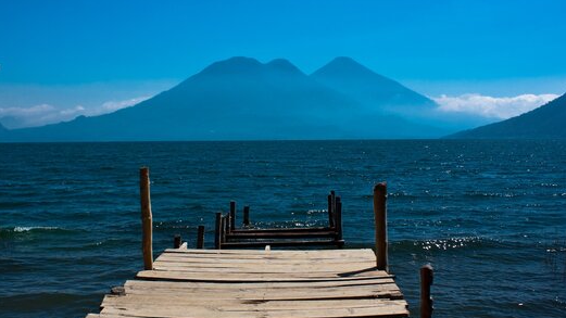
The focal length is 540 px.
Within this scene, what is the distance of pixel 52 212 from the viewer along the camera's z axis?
27.3 meters

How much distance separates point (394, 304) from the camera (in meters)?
7.24

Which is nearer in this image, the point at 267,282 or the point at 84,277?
the point at 267,282

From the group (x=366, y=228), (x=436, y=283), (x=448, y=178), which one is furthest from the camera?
(x=448, y=178)

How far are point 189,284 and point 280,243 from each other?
5787mm

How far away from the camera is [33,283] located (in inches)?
542

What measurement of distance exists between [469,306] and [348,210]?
53.4ft

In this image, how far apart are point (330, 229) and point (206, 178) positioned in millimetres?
33842

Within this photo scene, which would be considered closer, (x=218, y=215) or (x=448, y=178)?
(x=218, y=215)

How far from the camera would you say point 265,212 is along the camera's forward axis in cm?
2892

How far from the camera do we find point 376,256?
9.50m

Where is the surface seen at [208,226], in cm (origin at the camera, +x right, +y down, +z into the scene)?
(-326, 291, 2333)

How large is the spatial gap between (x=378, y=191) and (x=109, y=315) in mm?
4784

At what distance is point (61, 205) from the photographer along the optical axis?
29.8 meters

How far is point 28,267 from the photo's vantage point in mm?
15522

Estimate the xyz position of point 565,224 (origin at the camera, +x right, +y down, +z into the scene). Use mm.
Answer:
(12020, 2770, 23776)

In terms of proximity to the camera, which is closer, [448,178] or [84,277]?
[84,277]

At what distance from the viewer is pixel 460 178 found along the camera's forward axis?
48.7 metres

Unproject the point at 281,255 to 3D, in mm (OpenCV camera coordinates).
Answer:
(-30, 1866, 10504)

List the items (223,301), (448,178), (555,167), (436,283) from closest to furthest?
(223,301)
(436,283)
(448,178)
(555,167)

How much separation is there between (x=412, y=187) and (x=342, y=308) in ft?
114

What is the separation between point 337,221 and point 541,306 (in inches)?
198

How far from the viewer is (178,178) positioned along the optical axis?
4766 centimetres
